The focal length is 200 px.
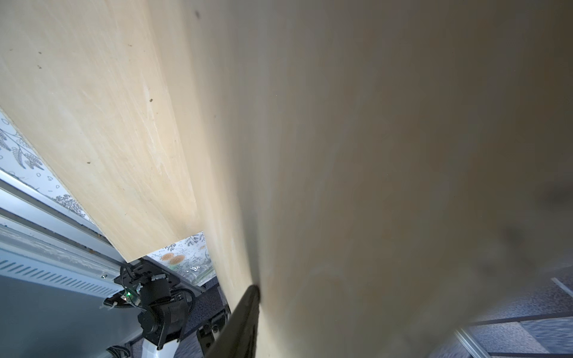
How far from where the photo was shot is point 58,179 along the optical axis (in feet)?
0.85

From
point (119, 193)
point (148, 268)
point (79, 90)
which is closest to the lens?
point (79, 90)

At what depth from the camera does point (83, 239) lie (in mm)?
352

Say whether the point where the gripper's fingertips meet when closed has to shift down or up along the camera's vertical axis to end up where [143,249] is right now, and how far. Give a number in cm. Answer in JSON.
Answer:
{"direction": "down", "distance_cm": 9.5}

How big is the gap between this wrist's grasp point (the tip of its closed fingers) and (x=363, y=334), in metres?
0.04

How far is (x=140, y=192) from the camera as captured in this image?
33.9 cm

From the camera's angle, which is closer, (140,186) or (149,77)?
(149,77)

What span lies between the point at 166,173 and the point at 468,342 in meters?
1.09

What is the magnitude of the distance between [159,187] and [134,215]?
70 mm

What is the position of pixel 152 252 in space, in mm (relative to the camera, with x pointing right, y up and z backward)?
(-320, -163, -470)

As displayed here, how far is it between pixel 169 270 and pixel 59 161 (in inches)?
16.20

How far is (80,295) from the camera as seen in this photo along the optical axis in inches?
16.80

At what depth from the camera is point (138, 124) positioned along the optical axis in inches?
10.61

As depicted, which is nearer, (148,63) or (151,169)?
(148,63)

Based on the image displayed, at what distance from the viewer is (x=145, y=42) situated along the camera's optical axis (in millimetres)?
221

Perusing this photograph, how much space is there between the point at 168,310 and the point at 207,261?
17.5cm

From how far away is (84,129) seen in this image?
0.24m

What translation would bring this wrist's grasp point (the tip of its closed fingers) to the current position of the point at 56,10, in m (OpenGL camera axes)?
(-0.204, 0.187, -0.081)

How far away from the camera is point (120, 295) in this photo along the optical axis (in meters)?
0.50

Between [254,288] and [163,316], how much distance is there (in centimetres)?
52.9

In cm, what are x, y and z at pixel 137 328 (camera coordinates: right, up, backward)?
(-51.7, -47.8, -68.0)

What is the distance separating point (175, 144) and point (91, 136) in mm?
95

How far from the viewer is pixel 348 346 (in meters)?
0.06

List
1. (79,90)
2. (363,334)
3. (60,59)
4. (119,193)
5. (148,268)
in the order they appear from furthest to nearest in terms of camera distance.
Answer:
(148,268), (119,193), (79,90), (60,59), (363,334)

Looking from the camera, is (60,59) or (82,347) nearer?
(60,59)

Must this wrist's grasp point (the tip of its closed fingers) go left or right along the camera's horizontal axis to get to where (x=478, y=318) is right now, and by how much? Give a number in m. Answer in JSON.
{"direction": "right", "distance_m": 0.047}

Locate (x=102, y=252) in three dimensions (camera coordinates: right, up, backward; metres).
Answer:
(-0.368, -0.138, -0.395)
